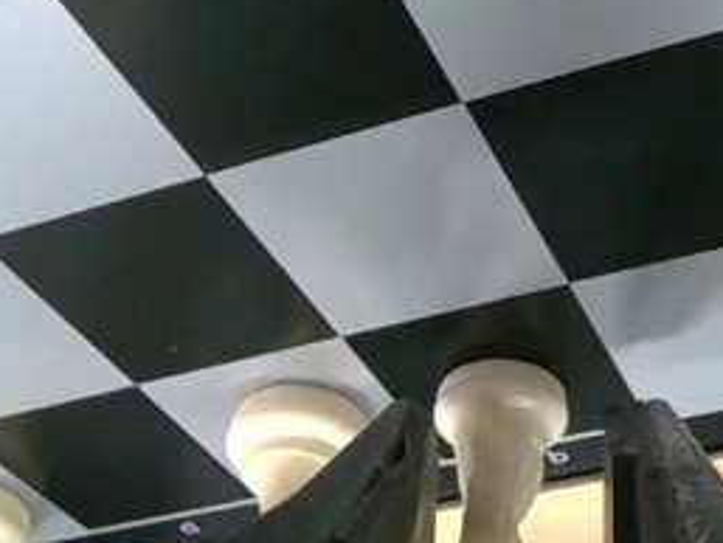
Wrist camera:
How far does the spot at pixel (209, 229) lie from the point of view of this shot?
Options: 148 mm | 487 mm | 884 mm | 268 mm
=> 148 mm
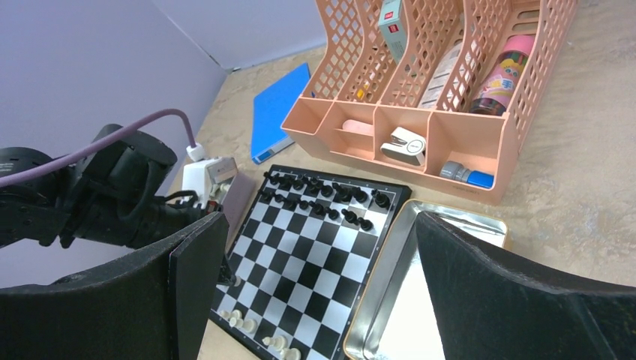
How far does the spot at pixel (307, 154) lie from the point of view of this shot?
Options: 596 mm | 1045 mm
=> 596 mm
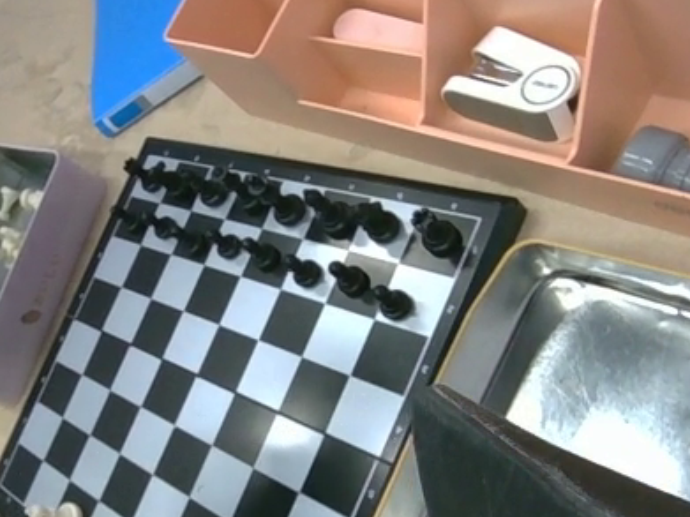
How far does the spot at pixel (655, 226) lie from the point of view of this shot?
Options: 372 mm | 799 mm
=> 372 mm
